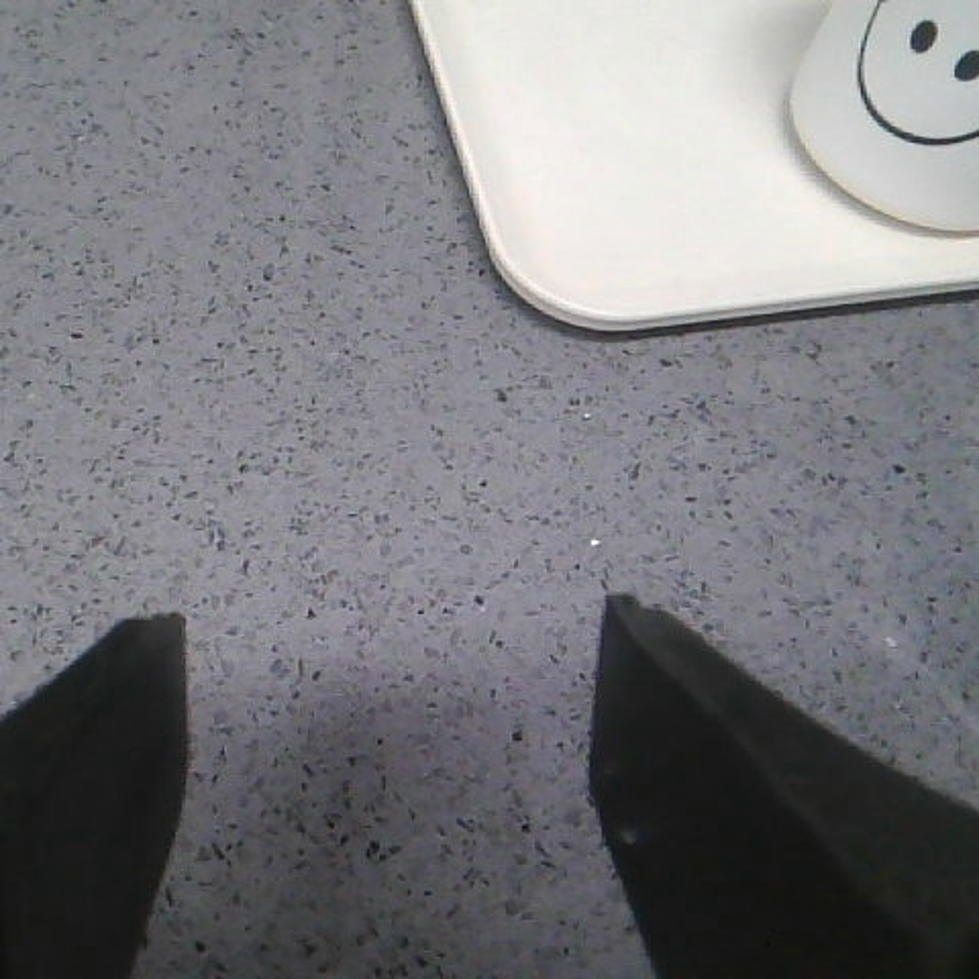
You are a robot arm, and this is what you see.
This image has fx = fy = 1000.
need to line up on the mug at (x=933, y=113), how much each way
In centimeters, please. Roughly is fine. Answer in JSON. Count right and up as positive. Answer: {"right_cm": 15, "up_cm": 6}
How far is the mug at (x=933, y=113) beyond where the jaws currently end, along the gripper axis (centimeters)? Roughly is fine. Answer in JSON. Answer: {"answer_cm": 20}
